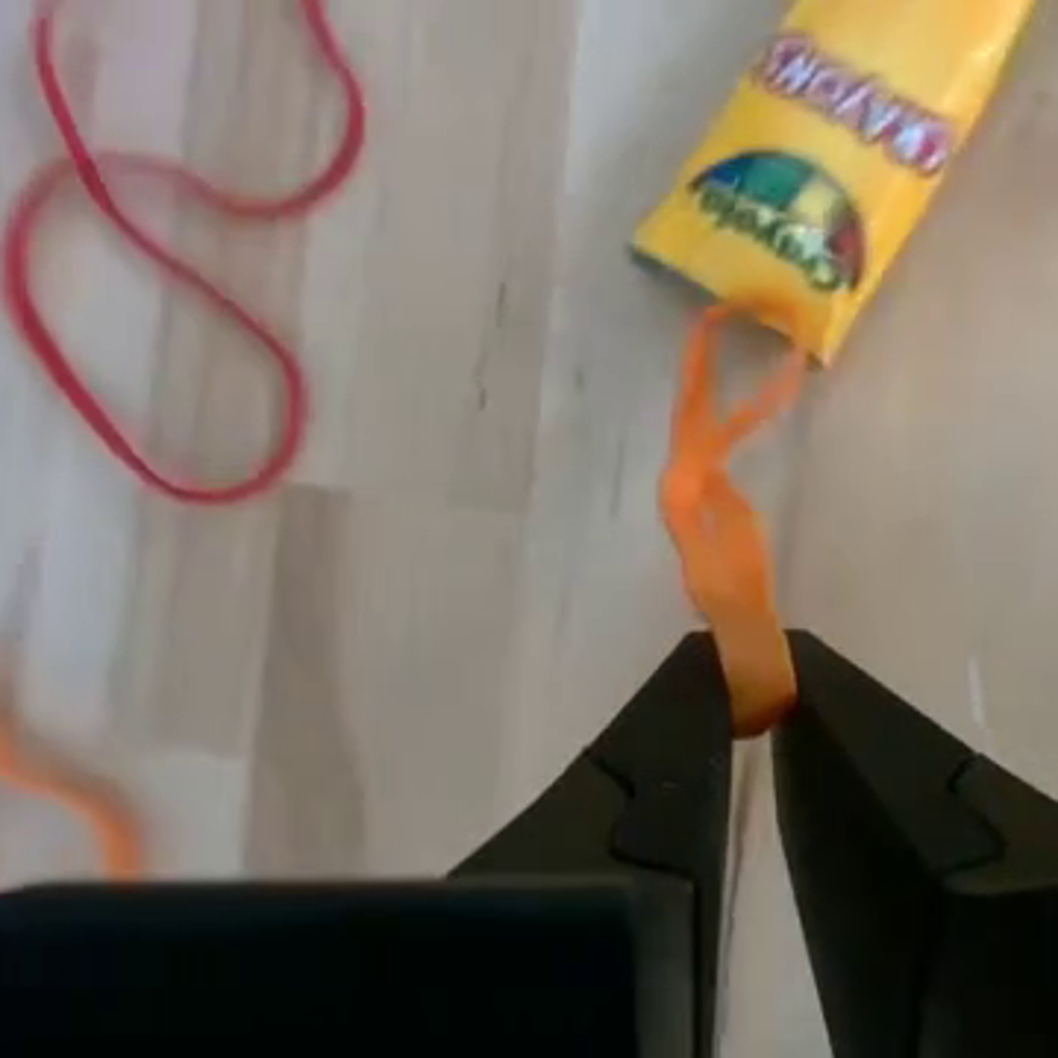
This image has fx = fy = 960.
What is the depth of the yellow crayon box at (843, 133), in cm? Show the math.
True size: about 3.2 cm
Opposite edges: (748, 75), (936, 190)
Size in pixels = sqrt((936 - 748)^2 + (190 - 75)^2) = 220 px
Depth = focal length * true size / size in pixels = 960 * 3.2 / 220 = 14.0 cm
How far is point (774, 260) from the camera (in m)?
0.14
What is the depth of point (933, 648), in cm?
15.1
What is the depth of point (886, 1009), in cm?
6.9
